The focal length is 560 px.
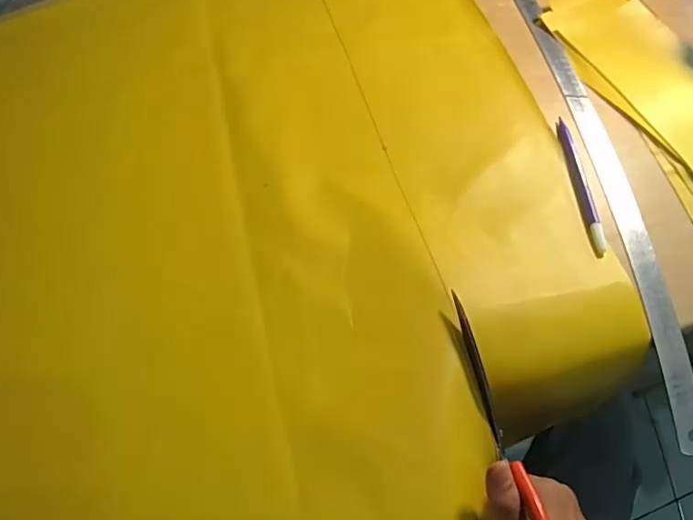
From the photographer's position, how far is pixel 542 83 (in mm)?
488

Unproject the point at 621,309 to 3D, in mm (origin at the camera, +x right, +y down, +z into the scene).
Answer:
(203, 34, 376)

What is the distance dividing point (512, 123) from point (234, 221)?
25.1 centimetres

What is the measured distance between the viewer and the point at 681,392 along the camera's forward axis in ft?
1.132

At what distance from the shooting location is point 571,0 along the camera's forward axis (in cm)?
54.4

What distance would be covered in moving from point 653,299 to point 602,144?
6.00 inches

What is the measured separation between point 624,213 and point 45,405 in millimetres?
466

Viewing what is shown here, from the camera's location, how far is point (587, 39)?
0.519m

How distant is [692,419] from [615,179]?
210mm

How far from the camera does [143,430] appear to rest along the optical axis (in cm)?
32.7

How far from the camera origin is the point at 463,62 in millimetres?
495

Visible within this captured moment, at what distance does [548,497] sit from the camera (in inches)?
11.69

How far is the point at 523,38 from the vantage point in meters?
0.521

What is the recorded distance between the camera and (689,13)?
55.4cm

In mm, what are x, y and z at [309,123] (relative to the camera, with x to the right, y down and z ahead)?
(-31, -115, 459)

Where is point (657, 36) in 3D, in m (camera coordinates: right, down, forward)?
(0.349, -0.255, 0.523)
